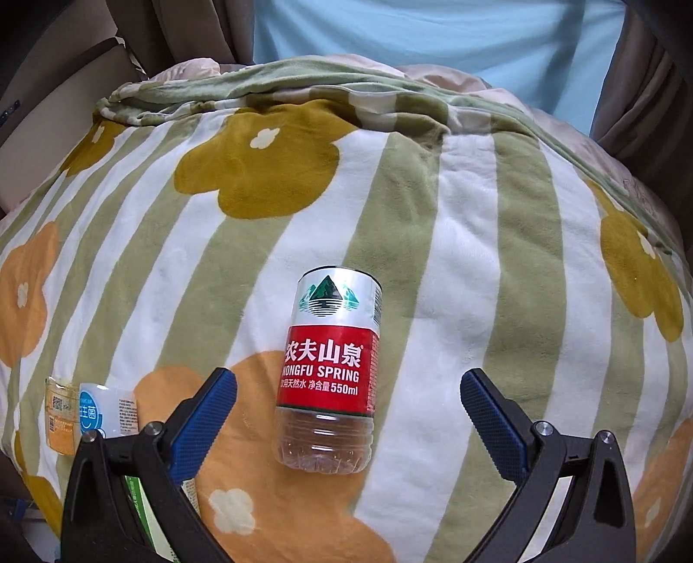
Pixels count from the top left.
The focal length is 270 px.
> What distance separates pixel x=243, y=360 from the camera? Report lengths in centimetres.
~20.2 centimetres.
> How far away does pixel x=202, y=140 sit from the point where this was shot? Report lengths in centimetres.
~31.7 centimetres.
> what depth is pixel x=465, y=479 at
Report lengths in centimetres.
~15.3 centimetres.
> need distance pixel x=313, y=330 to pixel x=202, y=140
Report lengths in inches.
~14.5 inches.
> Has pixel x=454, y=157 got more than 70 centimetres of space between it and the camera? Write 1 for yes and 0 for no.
0
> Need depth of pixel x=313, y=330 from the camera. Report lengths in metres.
~0.155 metres.
